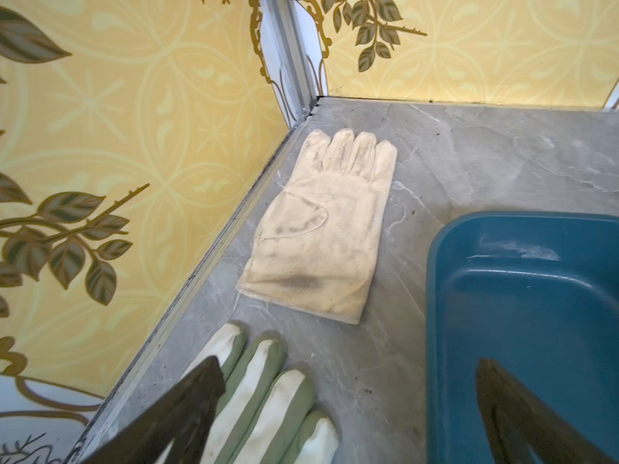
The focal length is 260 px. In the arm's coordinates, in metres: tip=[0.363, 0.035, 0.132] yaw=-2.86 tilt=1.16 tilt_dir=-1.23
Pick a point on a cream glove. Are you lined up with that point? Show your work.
Cream glove: at (309, 268)
Where the gripper would land if it went straight down: (368, 411)
Error right in the picture ≈ -0.052 m
Error up in the picture ≈ 0.115 m
Picture right, in the arm's axes = (cos(yaw), sin(yaw)) = (cos(-2.86), sin(-2.86)) = (-0.961, -0.278)
Picture up, in the arm's axes = (-sin(yaw), cos(yaw)) = (0.278, -0.961)
Move = error right * picture right + error up * picture up = -0.052 * (-0.961, -0.278) + 0.115 * (0.278, -0.961) = (0.082, -0.096) m
Target = tip + move = (0.363, 0.035) + (0.082, -0.096) = (0.445, -0.061) m
Length of the move = sqrt(0.082^2 + (-0.096)^2) = 0.126 m
Lined up (within 0.02 m)? 0.126 >= 0.02, so no
